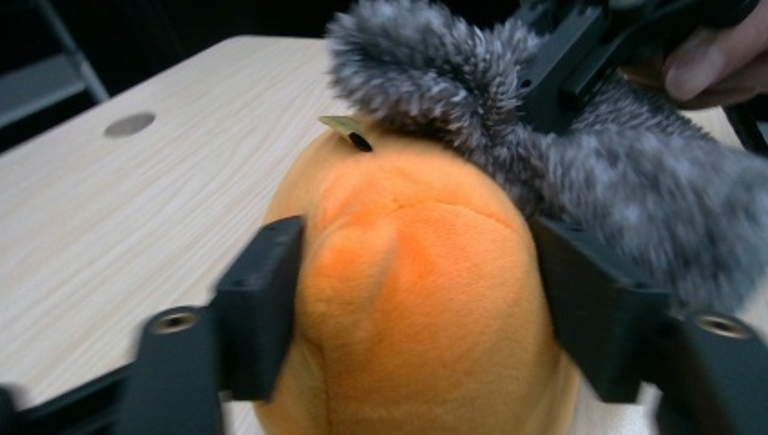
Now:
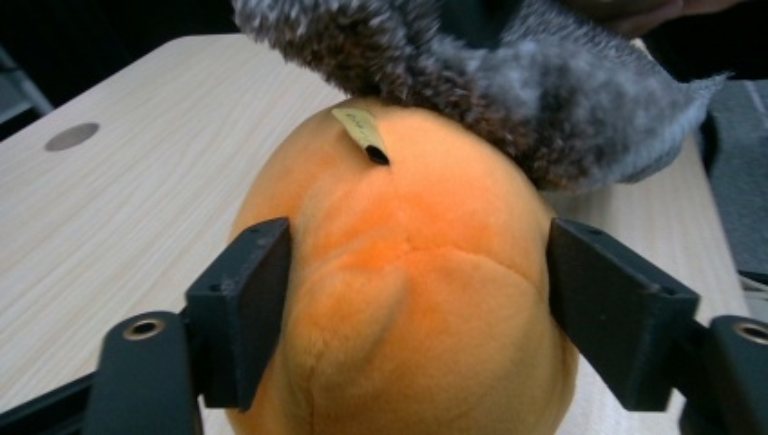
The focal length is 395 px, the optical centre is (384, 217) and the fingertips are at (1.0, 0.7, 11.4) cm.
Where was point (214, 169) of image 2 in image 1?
[263, 170]
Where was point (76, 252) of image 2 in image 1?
[126, 240]
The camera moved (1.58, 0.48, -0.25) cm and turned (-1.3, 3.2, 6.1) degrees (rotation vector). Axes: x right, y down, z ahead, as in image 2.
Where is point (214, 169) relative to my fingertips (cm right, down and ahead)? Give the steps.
In image 1: (263, 170)
Lens distortion: small
Without the rotation = (263, 170) rotated by (1.3, -3.2, -6.1) degrees = (233, 175)
Shift in x = 233 − 214 = 19 px
Pixels from centre = 233 − 384 = -151 px
Depth = (focal length × move right − pixels from centre × move ahead) ÷ shift = (395 × 1.58 − (-151) × (-0.25)) ÷ 19 = (624.1 − 37.75) ÷ 19 = 586.35 ÷ 19 = 30.9 cm
Right of the camera = (x − centre x) × depth ÷ focal length = (214 − 384) × 30.9 ÷ 395 = -13.3 cm
Down from the camera = (y − centre y) × depth ÷ focal length = (169 − 217) × 30.9 ÷ 395 = -3.8 cm
From the fingertips = (right, down, depth) − fingertips = (-13.3, -3.8, 30.9) − (1.0, 0.7, 11.4) = (-14.3, -4.5, 19.5) cm
Between the fingers? no
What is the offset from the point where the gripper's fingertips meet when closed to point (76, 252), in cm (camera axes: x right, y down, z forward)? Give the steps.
In image 1: (126, 240)
Lens distortion: small
Without the rotation = (126, 240) rotated by (1.3, -3.2, -6.1) degrees = (98, 261)
Shift in x = 98 − 76 = 22 px
Pixels from centre = 98 − 384 = -286 px
Depth = (focal length × move right − pixels from centre × move ahead) ÷ shift = (395 × 1.58 − (-286) × (-0.25)) ÷ 22 = (624.1 − 71.5) ÷ 22 = 552.6 ÷ 22 = 25.1 cm
Right of the camera ≈ -19.8 cm
Down from the camera ≈ 2.3 cm
From the fingertips = (right, down, depth) − fingertips = (-19.8, 2.3, 25.1) − (1.0, 0.7, 11.4) = (-20.8, 1.6, 13.7) cm
Between the fingers? no
